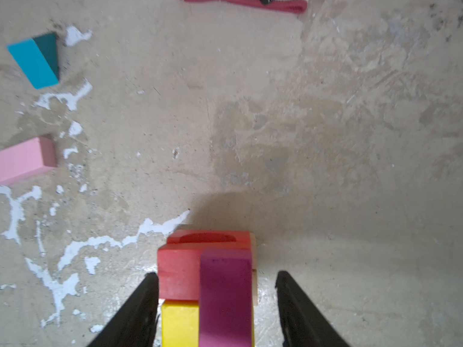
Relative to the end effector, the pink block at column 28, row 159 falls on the left.
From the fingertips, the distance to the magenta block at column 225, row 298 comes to 2 centimeters.
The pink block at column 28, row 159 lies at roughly 20 centimeters from the camera.
